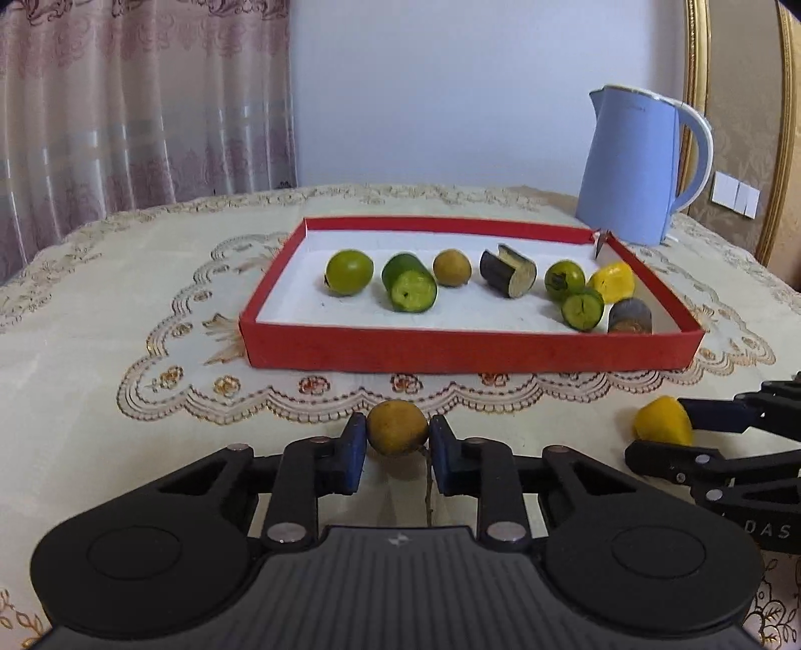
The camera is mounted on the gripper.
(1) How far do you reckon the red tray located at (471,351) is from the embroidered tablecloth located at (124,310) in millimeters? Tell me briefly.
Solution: Approximately 292 millimeters.
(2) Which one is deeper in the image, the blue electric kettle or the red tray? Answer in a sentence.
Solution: The blue electric kettle is the farther one.
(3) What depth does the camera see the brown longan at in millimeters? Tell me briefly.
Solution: About 287 millimeters.
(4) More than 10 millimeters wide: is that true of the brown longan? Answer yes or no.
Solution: yes
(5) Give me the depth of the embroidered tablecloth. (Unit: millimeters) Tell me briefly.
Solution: Around 268 millimeters.
